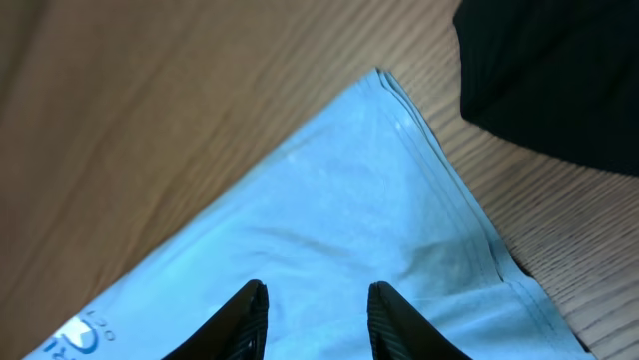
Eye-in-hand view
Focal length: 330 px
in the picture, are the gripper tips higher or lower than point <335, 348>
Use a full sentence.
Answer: The gripper tips are higher in the picture.
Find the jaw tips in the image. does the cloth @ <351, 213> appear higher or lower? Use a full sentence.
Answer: The cloth @ <351, 213> is higher in the image.
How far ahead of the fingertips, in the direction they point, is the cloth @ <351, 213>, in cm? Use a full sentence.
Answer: The remaining forward travel before the fingers are even with the cloth @ <351, 213> is 15.6 centimetres.
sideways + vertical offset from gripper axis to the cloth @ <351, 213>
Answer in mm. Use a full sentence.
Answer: In the gripper's frame, pointing the fingers straight at the cloth @ <351, 213> calls for a shift of 28 millimetres to the right and 64 millimetres down.
